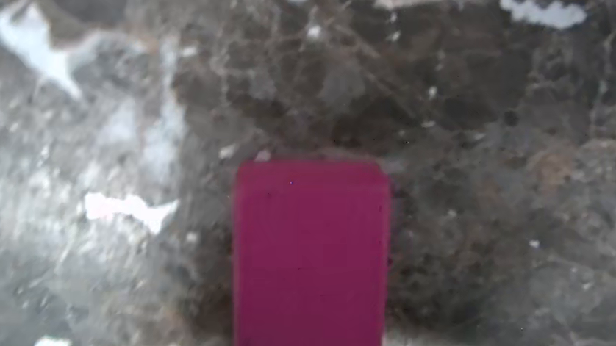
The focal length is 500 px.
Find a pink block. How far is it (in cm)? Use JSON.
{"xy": [311, 208], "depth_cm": 8.9}
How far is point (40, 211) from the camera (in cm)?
10.2
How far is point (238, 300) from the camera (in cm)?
9.2
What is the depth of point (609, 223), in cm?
11.0
